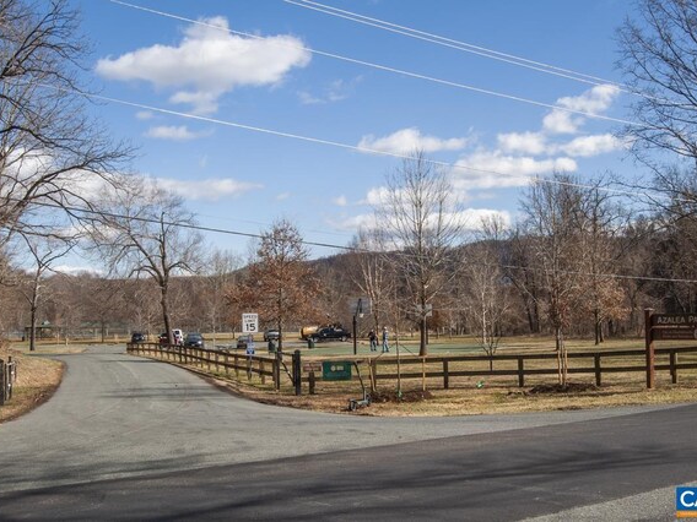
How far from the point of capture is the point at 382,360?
26.1 metres

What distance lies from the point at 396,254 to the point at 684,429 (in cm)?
3229

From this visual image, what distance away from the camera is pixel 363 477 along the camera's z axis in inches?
342

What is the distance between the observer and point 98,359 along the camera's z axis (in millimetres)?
49119

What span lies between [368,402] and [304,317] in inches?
1008

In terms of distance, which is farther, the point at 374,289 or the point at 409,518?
the point at 374,289

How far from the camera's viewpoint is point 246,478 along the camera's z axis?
29.1ft

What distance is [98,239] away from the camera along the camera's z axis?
20874 millimetres

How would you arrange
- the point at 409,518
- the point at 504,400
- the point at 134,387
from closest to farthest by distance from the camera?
the point at 409,518 → the point at 504,400 → the point at 134,387

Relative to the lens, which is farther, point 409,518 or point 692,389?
point 692,389

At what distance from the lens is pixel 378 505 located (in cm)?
717

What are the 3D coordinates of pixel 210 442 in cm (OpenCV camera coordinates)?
(-238, 314, 1230)

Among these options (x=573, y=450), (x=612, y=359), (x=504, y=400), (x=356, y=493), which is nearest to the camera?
(x=356, y=493)

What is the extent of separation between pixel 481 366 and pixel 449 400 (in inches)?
580

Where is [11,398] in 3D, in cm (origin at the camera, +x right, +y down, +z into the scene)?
(-1093, 448, 2322)

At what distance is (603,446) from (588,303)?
4762cm

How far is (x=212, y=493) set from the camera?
26.3ft

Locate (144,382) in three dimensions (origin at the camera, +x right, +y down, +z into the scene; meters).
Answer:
(-8.31, 4.97, 29.07)

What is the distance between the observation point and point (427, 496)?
7.46 metres

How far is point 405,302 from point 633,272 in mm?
38187

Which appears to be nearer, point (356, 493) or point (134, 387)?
point (356, 493)

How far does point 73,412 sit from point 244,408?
14.9 ft

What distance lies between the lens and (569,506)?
685 cm
